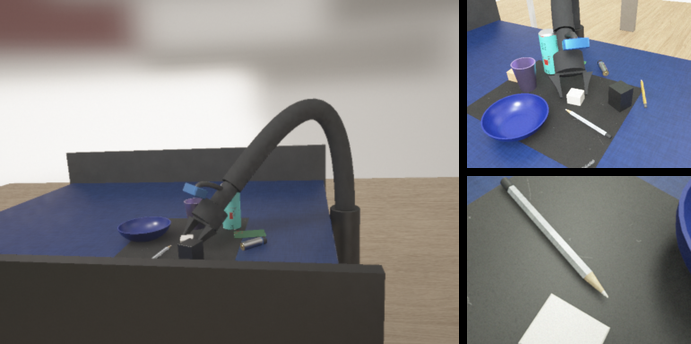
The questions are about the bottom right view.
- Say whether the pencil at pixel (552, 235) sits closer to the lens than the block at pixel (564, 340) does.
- nope
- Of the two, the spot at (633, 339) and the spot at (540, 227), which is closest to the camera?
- the spot at (633, 339)
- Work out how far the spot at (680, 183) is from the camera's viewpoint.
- 228 millimetres
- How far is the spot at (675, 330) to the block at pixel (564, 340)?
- 82 millimetres
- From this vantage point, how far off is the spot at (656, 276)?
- 164 millimetres
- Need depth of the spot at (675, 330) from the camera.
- 144 millimetres
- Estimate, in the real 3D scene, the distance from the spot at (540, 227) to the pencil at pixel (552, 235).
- 15 millimetres
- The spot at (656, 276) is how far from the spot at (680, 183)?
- 116 millimetres
